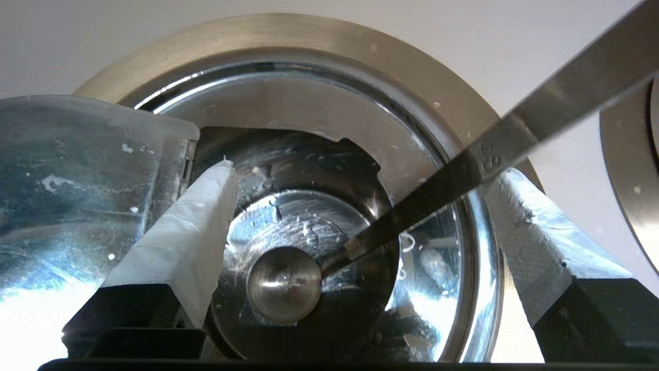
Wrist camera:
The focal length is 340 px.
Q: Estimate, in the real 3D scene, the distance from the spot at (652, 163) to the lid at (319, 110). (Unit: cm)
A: about 19.7 cm
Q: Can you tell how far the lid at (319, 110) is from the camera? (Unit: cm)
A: about 20.1 cm
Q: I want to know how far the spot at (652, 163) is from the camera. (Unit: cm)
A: about 19.2 cm
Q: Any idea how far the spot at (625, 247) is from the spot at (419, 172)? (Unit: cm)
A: about 11.7 cm
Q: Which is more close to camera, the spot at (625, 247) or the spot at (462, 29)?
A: the spot at (625, 247)
